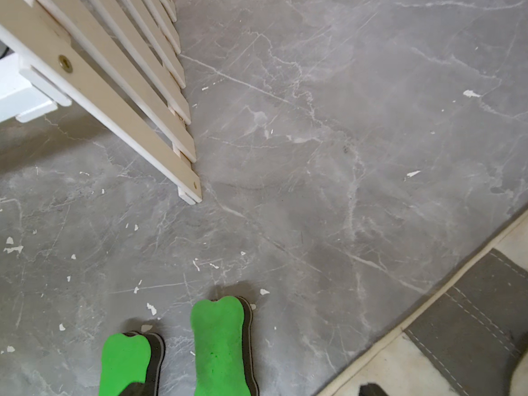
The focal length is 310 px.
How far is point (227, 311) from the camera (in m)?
0.204
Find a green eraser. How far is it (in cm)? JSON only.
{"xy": [227, 390], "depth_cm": 19.1}
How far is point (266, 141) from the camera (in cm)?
25.1
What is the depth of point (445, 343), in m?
0.179
